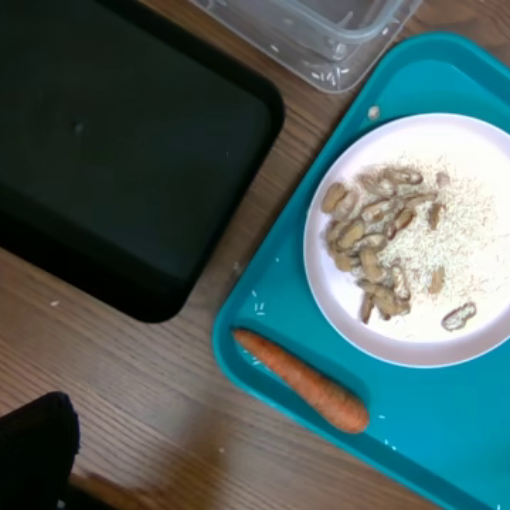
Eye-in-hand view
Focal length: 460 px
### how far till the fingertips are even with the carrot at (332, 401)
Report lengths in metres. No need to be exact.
Around 0.20 m forward.

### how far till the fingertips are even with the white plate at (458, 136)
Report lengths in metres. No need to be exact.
Around 0.27 m forward.

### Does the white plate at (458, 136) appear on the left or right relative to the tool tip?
Right, I think.

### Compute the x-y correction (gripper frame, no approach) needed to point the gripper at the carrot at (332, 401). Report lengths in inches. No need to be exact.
It's 1 in right and 7 in down.

